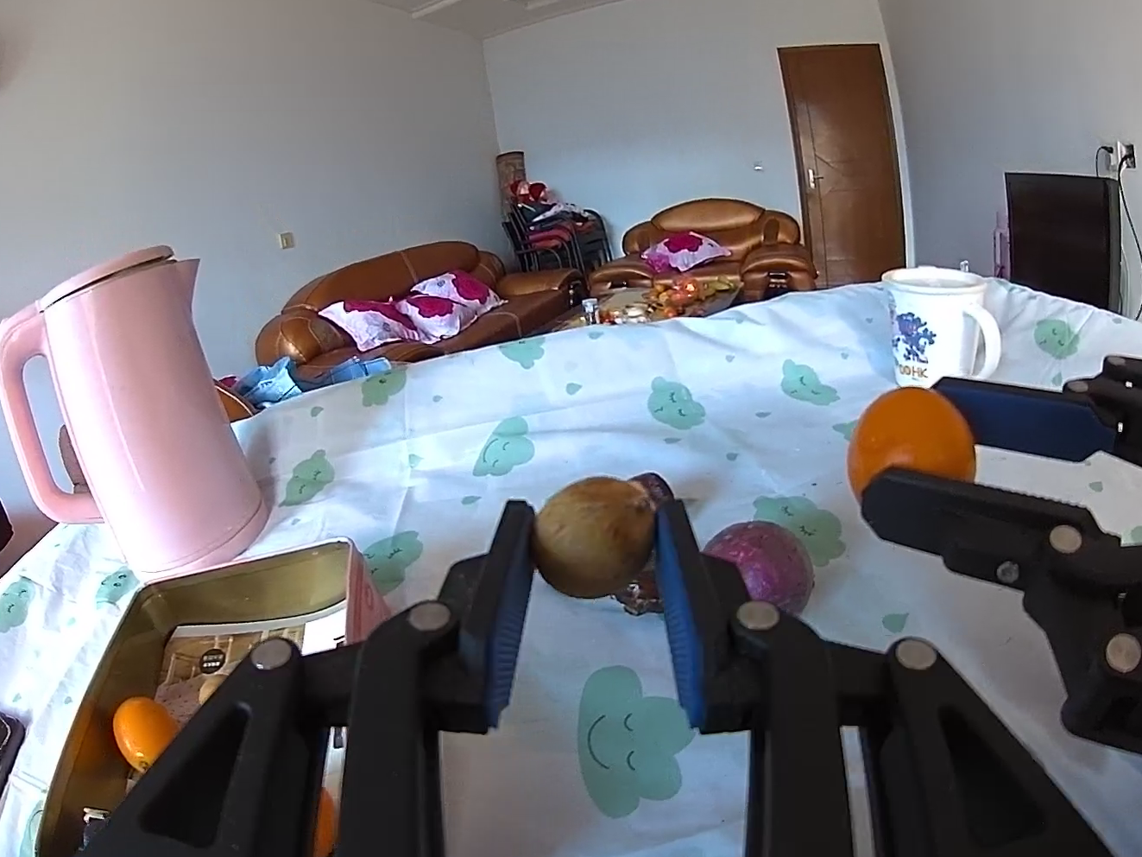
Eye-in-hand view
Quick check: width of the brown fruit at (591, 538), in inches?
To grasp the brown fruit at (591, 538), the gripper must open about 1.0 inches.

